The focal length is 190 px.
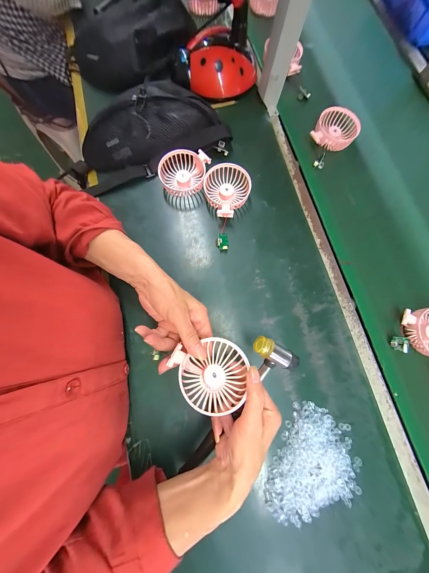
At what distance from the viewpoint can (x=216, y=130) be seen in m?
0.368

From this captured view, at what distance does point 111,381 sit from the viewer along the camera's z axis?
25.7cm

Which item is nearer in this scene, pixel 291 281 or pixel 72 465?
pixel 72 465

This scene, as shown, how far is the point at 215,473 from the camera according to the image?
0.220 meters

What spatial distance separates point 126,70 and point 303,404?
0.744 meters

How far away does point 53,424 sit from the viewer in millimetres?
186

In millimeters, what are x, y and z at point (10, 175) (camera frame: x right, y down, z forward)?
(-235, -127, 220)

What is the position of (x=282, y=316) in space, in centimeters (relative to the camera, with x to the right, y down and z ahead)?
(12.3, 5.4, 34.4)

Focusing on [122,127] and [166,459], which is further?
[122,127]

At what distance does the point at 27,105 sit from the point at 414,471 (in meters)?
1.381

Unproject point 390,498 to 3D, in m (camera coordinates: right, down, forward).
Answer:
(0.269, 0.324, 0.293)

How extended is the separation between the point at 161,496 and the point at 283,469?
18.4 centimetres

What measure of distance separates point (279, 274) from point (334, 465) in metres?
0.310

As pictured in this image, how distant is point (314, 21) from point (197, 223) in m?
0.637

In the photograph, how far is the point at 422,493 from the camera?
0.298m

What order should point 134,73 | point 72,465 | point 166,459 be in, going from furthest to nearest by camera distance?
1. point 134,73
2. point 166,459
3. point 72,465

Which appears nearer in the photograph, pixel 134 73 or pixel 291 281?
pixel 291 281

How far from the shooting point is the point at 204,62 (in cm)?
39.6

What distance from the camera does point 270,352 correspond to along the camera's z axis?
234mm

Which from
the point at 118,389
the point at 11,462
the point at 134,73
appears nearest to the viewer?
the point at 11,462

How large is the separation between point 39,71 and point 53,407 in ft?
3.007

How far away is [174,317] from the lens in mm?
231

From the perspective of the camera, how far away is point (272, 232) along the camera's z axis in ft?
1.249
